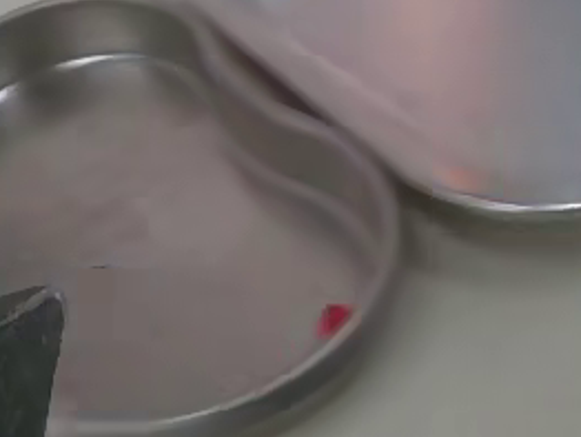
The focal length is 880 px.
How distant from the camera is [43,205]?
0.851 feet

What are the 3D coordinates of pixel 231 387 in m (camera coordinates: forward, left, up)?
(0.202, 0.014, -0.039)

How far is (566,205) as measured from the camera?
200mm

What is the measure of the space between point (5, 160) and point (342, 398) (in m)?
0.141

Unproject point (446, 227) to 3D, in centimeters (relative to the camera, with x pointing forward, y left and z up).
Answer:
(22.9, -4.1, -0.3)

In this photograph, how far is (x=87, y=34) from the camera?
30.1 centimetres

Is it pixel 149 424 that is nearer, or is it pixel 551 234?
pixel 149 424

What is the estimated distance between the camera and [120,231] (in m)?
0.247

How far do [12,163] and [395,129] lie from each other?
0.123 meters

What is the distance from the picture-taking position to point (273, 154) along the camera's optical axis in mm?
244

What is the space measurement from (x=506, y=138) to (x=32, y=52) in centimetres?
16.1

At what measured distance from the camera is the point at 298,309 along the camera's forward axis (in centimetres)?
21.7

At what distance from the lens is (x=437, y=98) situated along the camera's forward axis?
0.274 meters

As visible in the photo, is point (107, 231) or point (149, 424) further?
point (107, 231)

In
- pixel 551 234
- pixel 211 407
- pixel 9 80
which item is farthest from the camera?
pixel 9 80

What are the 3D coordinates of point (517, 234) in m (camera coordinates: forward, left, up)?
(0.225, -0.059, -0.004)

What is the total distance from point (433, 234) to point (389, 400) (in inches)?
2.01

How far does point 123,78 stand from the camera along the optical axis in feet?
0.948

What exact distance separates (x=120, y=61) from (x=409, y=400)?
0.161 metres

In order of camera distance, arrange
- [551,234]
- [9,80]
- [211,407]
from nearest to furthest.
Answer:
[211,407] → [551,234] → [9,80]

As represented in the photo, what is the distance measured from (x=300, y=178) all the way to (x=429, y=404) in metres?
0.074

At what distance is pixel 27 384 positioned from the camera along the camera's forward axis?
0.089m
